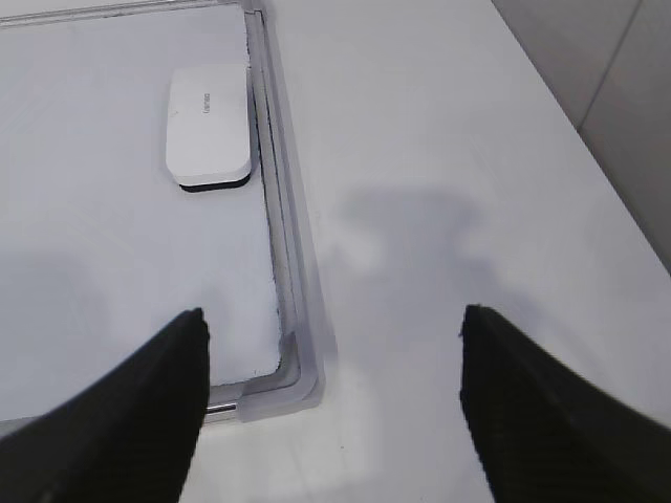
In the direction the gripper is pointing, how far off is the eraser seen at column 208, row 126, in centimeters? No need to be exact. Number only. 29
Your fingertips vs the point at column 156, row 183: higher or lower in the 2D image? lower
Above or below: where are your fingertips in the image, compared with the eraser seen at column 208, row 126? below
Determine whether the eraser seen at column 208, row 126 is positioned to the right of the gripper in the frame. no
